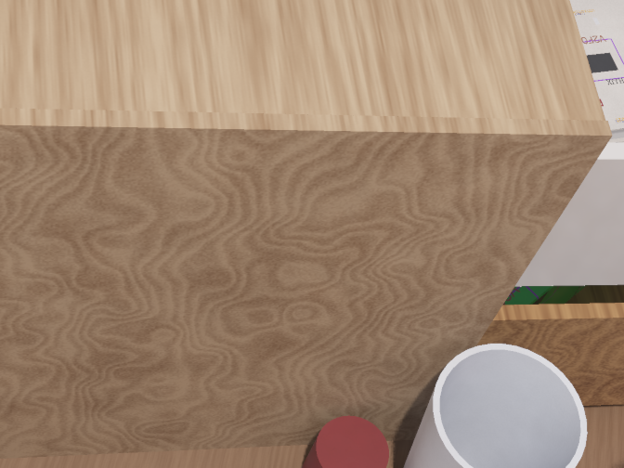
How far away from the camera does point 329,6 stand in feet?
1.69

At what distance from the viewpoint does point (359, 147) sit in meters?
0.49

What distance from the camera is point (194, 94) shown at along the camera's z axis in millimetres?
479

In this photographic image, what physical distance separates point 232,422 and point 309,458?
0.04m

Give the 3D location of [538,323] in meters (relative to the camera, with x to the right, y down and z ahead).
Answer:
(0.106, 0.042, 0.658)

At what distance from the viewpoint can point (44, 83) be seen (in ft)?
1.53

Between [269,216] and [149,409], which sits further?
[149,409]

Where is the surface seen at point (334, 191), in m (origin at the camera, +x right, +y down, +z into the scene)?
(0.008, -0.015, 0.515)

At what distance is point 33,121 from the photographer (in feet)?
1.50

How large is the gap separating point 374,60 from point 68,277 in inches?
5.67

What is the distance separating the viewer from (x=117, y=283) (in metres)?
0.55

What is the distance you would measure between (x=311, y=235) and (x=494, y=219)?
72mm

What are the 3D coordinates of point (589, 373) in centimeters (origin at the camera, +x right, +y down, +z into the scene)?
(14.1, 7.1, 71.6)

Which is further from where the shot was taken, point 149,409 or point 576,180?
point 149,409

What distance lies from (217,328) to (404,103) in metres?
0.15

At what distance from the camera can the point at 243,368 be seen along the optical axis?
0.63 m

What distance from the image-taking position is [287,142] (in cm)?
48.5

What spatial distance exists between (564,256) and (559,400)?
0.07m

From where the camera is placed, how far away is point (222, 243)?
0.54 m

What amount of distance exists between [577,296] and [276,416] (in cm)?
20.4
